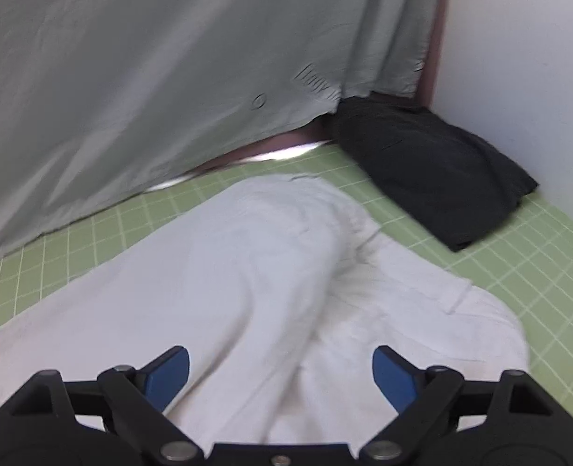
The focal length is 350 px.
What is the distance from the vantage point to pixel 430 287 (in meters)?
0.281

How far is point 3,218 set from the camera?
1.194 ft

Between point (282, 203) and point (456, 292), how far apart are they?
7.65 inches

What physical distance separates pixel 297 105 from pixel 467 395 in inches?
19.75

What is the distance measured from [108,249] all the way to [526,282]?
0.484 metres

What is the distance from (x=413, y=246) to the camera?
0.369 metres

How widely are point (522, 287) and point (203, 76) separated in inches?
18.23

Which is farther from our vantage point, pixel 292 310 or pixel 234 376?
pixel 292 310

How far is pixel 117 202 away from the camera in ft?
1.457

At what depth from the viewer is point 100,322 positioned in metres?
0.288

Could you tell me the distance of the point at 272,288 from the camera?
281mm

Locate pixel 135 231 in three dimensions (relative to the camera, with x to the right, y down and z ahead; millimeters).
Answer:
(-184, -4, 398)

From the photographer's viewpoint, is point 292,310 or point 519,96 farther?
point 519,96

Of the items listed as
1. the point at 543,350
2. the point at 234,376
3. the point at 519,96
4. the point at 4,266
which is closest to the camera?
the point at 234,376

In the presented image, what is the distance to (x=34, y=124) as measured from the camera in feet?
1.108

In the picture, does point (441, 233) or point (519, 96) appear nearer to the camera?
point (441, 233)

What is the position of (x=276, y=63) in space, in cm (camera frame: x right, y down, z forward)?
(-1.4, -24.4, 45.9)

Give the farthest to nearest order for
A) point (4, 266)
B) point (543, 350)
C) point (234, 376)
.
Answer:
1. point (4, 266)
2. point (543, 350)
3. point (234, 376)

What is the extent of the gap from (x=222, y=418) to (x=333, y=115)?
1.485ft

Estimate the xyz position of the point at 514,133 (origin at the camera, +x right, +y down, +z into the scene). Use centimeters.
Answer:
(37.1, -17.2, 46.5)

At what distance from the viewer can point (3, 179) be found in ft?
1.138

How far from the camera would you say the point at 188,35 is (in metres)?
0.372

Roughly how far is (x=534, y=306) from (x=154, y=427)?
37.6 centimetres
